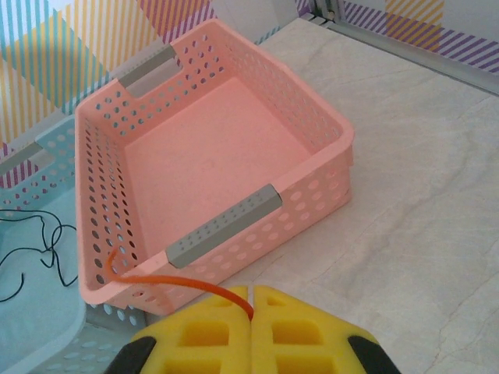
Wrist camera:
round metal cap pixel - Round metal cap not found
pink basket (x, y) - (308, 206)
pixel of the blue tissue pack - No blue tissue pack visible
